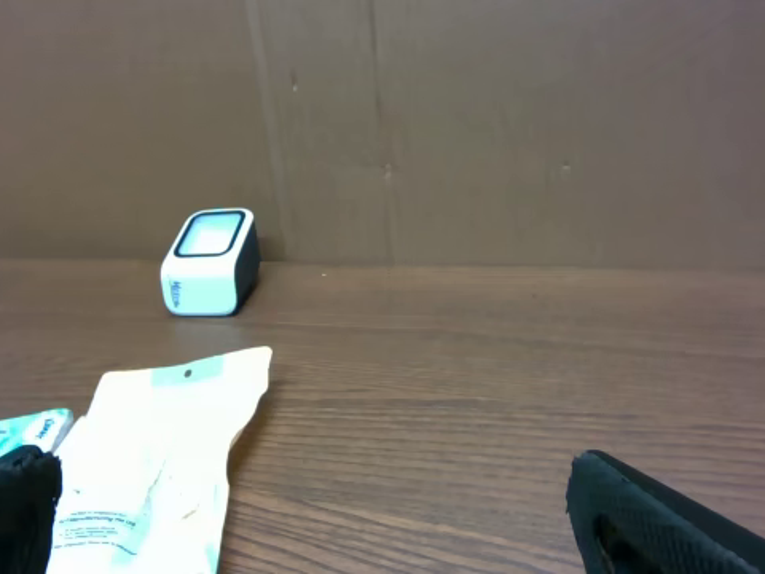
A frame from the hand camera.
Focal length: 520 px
**Camera-to-green packet at (39, 429) range?**
Approximately 38.3 cm.

**Sideways, where's the green packet at (39, 429) compared to the fingertips?**
For the green packet at (39, 429): 21.4 cm left.

